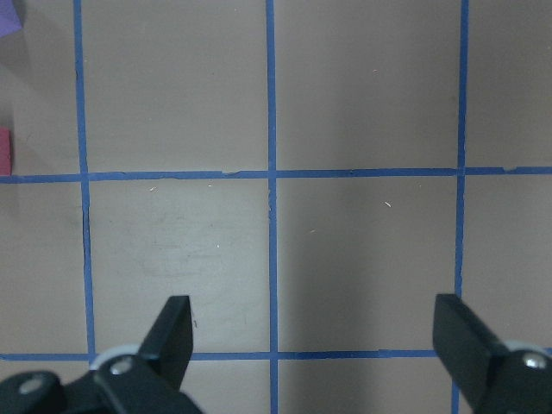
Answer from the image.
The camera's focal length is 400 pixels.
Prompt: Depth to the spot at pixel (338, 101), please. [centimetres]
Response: 50.6 centimetres.

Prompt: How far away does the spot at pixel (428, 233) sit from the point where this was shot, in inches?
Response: 20.4 inches.

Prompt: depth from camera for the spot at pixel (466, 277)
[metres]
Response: 0.523 metres.

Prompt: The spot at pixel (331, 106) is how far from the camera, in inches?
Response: 20.0 inches.

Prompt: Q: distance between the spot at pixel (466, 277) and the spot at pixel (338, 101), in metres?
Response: 0.281 metres.

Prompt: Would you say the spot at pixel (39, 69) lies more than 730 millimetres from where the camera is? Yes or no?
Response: No.

